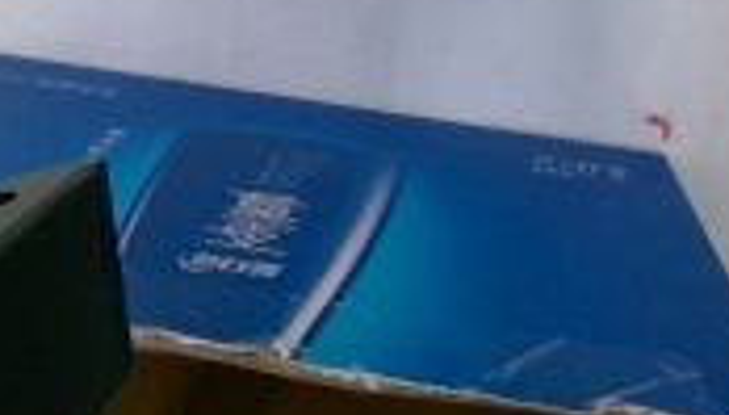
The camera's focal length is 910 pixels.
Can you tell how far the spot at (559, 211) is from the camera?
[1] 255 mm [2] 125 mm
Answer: 1
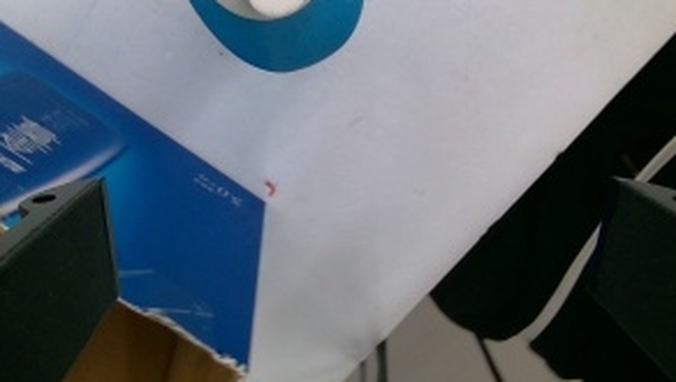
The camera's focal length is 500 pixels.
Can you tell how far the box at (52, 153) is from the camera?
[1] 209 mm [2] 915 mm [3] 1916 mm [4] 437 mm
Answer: 1
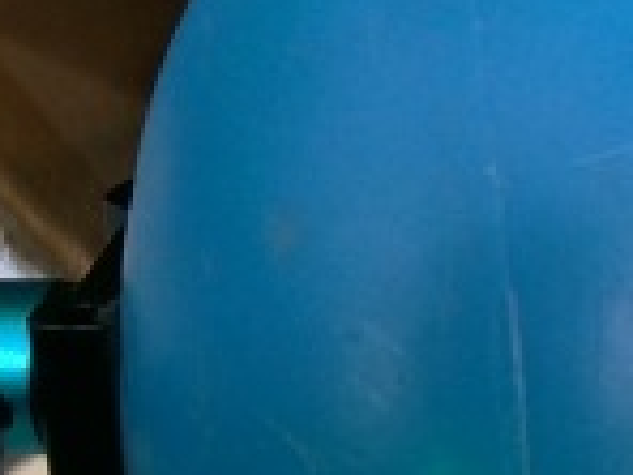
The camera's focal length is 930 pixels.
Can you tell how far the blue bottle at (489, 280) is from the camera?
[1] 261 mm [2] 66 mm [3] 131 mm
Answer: 2
